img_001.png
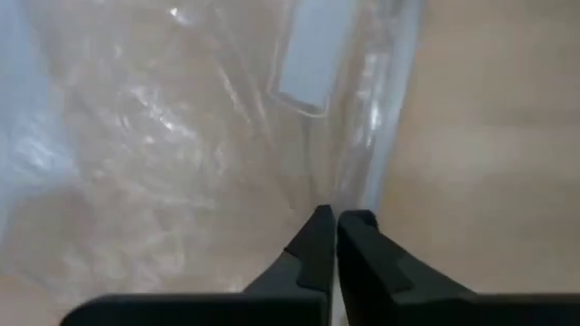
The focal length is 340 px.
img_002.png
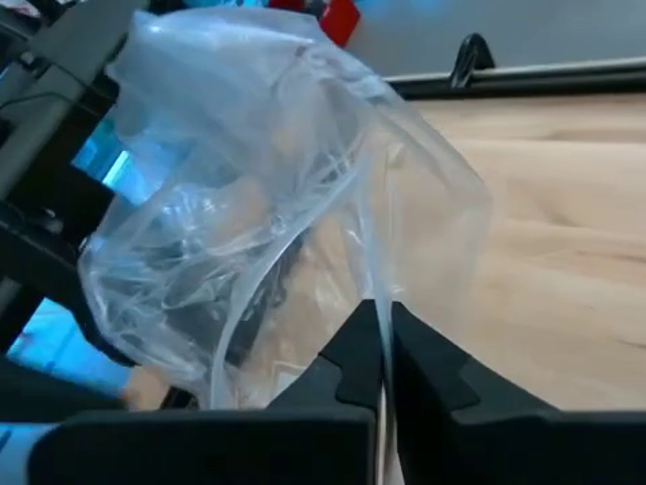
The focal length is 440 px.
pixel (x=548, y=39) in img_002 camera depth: 156.1 cm
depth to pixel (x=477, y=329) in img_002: 36.6 cm
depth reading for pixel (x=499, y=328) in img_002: 35.5 cm
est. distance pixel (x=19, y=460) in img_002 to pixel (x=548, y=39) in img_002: 288.2 cm
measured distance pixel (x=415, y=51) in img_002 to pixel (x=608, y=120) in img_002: 174.5 cm
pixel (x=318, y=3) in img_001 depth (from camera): 10.7 cm
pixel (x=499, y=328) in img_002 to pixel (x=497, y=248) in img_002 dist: 7.4 cm
